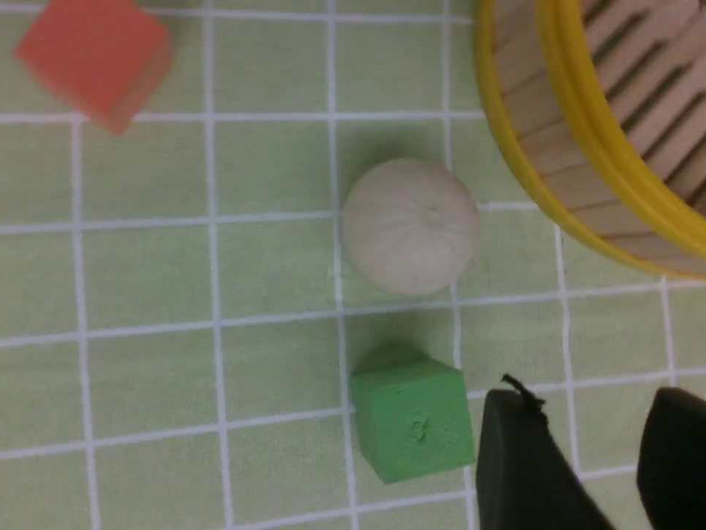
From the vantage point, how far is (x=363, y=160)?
10.91 inches

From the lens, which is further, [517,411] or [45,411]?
[45,411]

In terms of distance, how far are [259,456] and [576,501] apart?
194mm

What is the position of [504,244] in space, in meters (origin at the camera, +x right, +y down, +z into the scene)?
(0.066, -0.009, 0.293)

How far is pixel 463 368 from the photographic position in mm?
286

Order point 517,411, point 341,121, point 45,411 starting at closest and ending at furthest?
point 517,411 → point 45,411 → point 341,121

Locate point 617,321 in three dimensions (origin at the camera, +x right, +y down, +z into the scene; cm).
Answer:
(11.9, 2.5, 30.4)

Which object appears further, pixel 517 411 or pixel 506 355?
pixel 506 355

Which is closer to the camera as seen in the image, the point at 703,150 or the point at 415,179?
the point at 415,179

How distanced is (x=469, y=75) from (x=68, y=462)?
22.6 centimetres

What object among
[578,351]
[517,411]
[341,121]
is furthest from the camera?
[578,351]

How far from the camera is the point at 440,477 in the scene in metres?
0.28

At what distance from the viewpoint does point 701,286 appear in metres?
0.32

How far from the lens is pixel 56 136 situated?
24.7 cm

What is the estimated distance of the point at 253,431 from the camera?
26.1cm

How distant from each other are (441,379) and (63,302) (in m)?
0.14

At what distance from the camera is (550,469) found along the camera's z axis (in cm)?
9.1

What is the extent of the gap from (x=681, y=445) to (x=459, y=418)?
0.480ft

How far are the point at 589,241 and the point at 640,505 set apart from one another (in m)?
0.19

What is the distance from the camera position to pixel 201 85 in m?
0.26

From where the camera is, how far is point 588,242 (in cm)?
28.7

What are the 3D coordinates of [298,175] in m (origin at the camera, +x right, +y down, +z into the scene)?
(-0.022, -0.036, 0.270)

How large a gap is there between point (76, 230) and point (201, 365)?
6.9 centimetres
